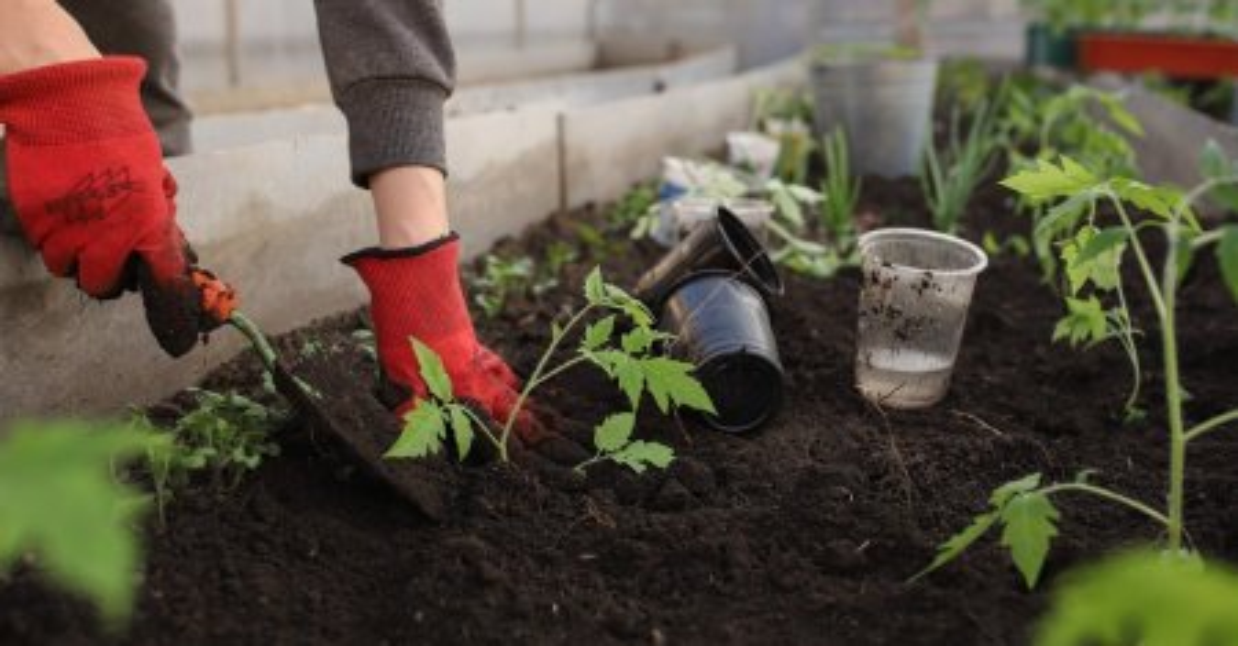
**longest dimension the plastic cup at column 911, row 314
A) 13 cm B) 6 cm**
A)

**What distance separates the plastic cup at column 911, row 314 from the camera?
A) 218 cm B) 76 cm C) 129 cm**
C)

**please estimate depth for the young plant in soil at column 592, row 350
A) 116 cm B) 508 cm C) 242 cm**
A)

